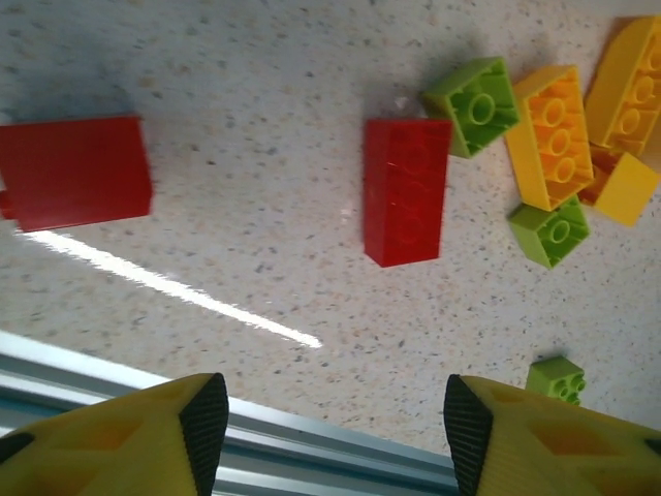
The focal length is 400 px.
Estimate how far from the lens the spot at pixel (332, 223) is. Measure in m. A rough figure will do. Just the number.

0.19

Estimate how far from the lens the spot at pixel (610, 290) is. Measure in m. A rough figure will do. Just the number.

0.29

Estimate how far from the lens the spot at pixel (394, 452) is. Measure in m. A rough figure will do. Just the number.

0.28

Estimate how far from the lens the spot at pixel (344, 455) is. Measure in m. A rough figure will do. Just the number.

0.26

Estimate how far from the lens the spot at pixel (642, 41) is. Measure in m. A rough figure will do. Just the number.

0.20

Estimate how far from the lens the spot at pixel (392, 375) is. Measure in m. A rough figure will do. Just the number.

0.24

